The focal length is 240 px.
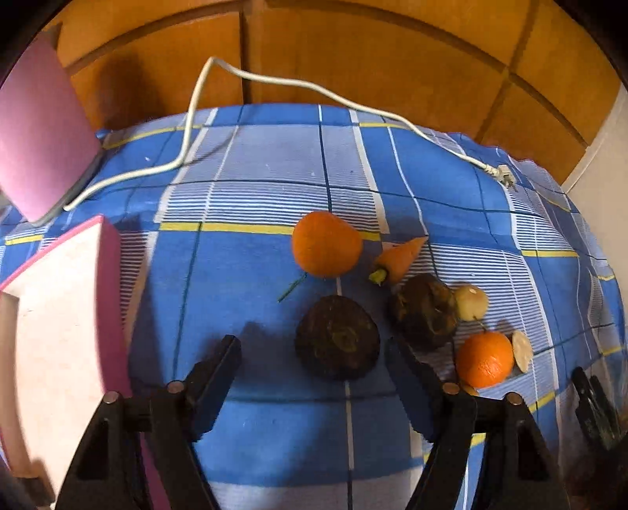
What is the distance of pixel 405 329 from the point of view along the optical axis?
129mm

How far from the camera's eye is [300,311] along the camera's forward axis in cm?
13.9

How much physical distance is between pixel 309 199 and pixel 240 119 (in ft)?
0.52

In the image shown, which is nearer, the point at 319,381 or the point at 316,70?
the point at 319,381

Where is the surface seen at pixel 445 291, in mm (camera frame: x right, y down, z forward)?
(80, 11, 130)

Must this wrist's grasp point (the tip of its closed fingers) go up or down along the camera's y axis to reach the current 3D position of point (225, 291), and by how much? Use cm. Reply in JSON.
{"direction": "up", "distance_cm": 2.4}

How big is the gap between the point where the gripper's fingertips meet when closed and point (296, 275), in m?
0.04

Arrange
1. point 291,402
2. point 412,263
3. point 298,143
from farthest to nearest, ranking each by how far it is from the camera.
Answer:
point 298,143
point 412,263
point 291,402

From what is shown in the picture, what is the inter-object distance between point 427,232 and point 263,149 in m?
0.17

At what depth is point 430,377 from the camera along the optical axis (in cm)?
7.1

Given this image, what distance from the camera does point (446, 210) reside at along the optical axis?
19.8cm

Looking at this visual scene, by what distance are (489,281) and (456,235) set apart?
2.00 inches

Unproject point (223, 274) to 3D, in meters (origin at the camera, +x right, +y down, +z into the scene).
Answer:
(-0.055, 0.001, 0.144)

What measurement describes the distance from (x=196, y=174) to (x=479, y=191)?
286 mm

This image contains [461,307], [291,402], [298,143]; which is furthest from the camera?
[298,143]

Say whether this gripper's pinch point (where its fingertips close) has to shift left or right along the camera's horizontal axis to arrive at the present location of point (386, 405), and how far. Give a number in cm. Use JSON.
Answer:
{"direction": "right", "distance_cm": 4.2}

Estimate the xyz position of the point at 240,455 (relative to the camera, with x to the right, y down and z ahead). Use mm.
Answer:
(-37, 94, 95)

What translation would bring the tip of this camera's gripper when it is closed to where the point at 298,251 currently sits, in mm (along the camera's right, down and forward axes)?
(-7, -47, 1)

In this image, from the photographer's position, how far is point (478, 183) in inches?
8.09

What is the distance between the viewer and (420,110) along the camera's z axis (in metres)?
0.28

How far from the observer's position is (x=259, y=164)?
195mm

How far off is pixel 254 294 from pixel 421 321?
0.321ft

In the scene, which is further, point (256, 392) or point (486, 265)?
point (486, 265)

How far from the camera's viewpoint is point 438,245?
17.6cm

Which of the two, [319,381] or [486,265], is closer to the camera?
[319,381]

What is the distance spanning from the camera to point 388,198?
7.60 inches

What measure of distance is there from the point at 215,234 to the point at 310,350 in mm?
102
